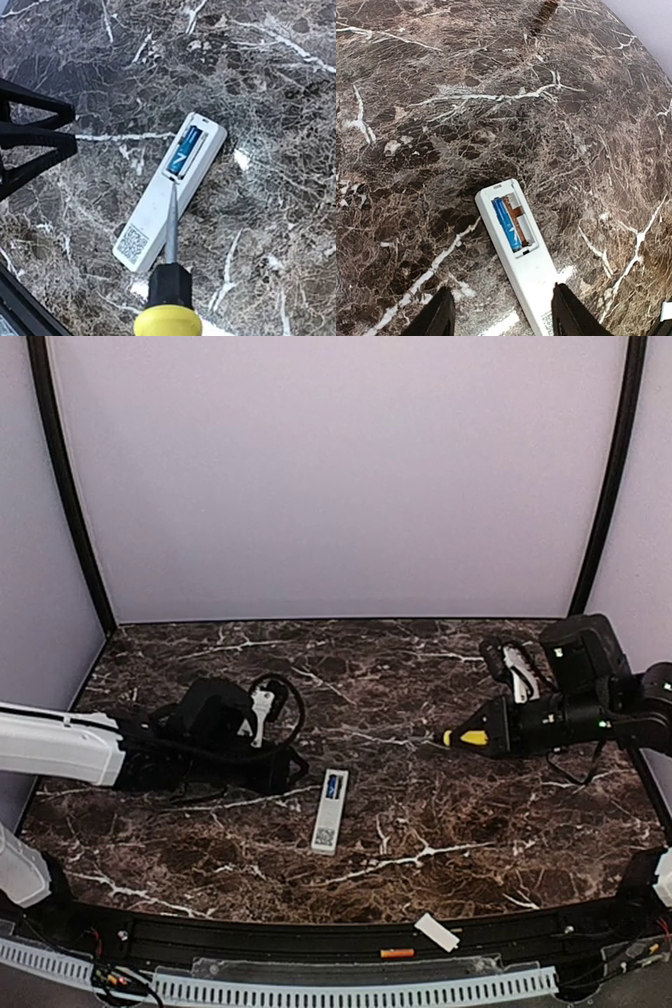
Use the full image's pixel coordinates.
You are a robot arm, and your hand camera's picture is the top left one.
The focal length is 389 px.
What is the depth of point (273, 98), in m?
0.319
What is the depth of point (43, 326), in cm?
40.9
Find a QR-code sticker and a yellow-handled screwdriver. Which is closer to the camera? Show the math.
QR-code sticker: at (135, 239), depth ~ 33.9 cm
Yellow-handled screwdriver: at (169, 332), depth ~ 9.1 cm
Compare the depths: 9.1 < 33.9
Closer: yellow-handled screwdriver
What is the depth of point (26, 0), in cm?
62.5
